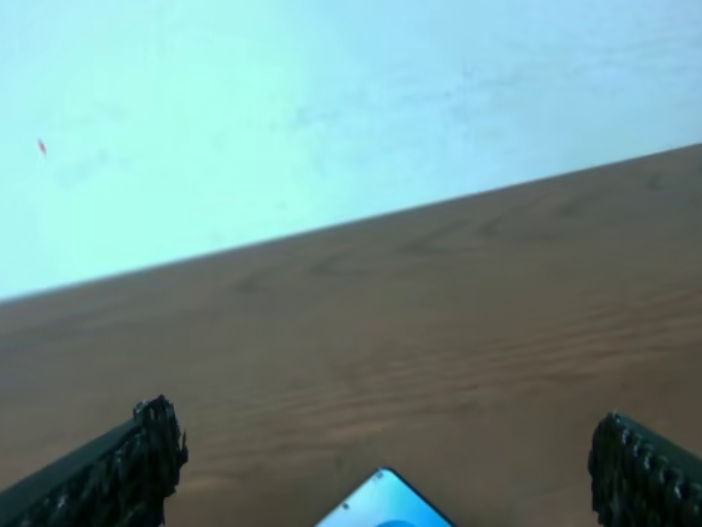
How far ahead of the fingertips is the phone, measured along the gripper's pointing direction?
0.126 m
